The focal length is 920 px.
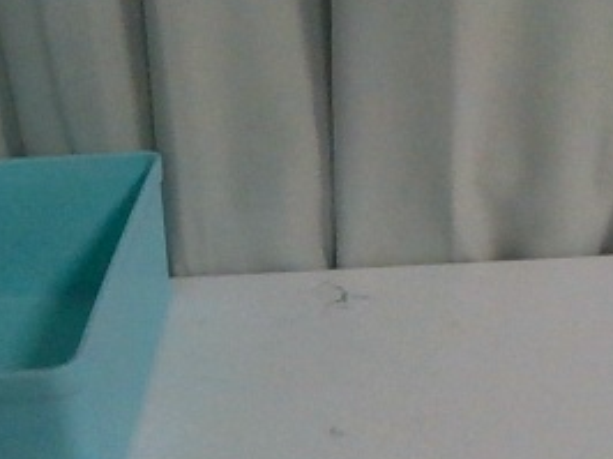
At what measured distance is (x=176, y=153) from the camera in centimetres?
60.2

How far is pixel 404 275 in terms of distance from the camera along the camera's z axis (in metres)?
0.652

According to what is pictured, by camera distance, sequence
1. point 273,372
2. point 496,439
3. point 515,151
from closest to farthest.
1. point 496,439
2. point 273,372
3. point 515,151

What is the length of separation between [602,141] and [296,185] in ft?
0.703

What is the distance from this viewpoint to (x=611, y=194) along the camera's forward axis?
651mm

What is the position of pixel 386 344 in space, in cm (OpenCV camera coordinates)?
(5.1, 7.3, 57.9)

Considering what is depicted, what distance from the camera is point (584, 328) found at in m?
0.580

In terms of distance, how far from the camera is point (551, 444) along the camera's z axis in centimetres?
48.9

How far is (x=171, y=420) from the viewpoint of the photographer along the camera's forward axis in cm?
52.8

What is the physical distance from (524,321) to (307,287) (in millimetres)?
153

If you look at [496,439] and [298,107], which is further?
[298,107]

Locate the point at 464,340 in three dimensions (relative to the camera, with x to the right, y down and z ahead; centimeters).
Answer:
(10.1, 7.1, 57.9)

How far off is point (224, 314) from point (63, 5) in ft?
0.710

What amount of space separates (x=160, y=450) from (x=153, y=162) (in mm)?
188

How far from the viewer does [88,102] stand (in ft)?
1.931

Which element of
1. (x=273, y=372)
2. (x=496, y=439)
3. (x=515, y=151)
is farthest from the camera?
(x=515, y=151)

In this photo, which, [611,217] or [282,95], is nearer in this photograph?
[282,95]

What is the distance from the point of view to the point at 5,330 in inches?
24.36

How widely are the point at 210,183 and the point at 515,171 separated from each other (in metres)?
0.210

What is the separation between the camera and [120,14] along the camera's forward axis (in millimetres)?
566

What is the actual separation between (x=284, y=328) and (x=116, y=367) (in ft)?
0.505

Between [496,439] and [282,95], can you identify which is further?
[282,95]

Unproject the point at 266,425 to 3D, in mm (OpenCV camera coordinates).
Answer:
(-22, 111, 521)
